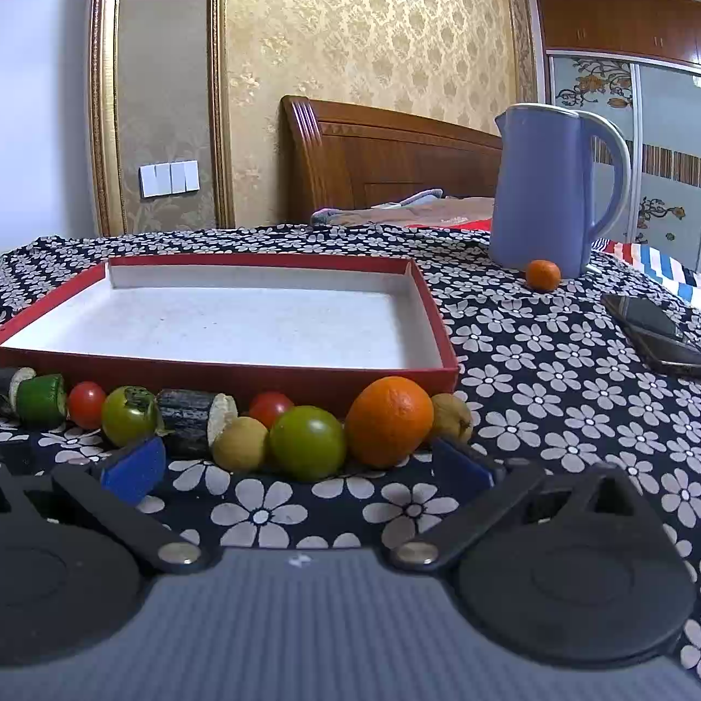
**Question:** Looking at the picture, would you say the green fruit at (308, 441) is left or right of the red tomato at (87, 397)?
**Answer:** right

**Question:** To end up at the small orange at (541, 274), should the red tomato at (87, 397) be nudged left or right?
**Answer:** right

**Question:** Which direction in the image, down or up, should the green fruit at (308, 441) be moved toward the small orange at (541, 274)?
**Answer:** up

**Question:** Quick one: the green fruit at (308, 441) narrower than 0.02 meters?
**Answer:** no

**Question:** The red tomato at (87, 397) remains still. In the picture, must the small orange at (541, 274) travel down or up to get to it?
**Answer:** down

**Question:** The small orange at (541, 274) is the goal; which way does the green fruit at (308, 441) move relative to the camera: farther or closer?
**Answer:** farther

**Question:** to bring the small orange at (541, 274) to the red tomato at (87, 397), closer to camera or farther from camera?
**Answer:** closer

